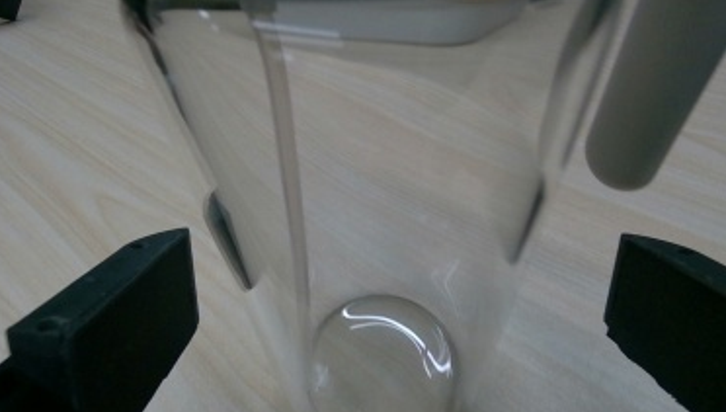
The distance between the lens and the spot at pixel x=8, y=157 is 21.8 centimetres.
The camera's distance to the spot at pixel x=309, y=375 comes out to 12.9 centimetres.
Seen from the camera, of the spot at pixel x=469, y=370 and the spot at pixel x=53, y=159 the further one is the spot at pixel x=53, y=159.
